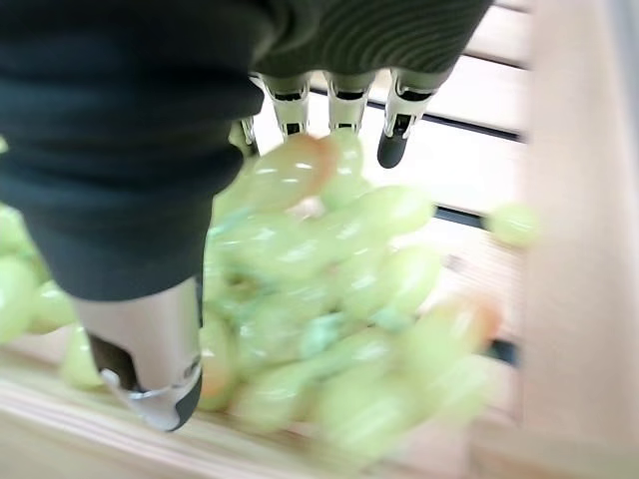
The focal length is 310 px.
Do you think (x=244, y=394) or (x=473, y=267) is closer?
(x=244, y=394)

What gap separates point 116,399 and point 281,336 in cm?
8.6

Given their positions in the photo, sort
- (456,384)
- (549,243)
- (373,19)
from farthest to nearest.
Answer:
(549,243) → (456,384) → (373,19)

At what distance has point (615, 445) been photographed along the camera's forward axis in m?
0.12

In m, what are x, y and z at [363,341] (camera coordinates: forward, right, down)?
(0.122, 0.023, 0.034)

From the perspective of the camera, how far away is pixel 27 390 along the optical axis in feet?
0.46

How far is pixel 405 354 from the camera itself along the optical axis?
119 millimetres

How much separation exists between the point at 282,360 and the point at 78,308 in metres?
0.08

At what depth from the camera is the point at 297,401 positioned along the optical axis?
119 mm

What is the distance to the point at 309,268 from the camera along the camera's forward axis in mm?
123

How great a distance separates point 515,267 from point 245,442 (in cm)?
17.0

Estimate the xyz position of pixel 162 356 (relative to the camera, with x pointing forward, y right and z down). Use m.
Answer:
(0.066, -0.030, 0.021)

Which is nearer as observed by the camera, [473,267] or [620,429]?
[620,429]

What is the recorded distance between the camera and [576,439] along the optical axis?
132 mm

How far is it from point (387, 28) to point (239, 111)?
0.04 meters

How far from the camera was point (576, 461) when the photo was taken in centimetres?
12.2

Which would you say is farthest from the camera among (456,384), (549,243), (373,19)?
(549,243)

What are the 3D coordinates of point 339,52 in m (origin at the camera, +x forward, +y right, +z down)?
(0.069, 0.008, -0.044)

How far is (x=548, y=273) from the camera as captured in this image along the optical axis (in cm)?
17.0

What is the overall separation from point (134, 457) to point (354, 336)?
10.6cm

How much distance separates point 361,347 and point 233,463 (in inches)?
2.92

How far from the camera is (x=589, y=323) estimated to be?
0.481ft

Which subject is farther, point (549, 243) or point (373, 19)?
point (549, 243)
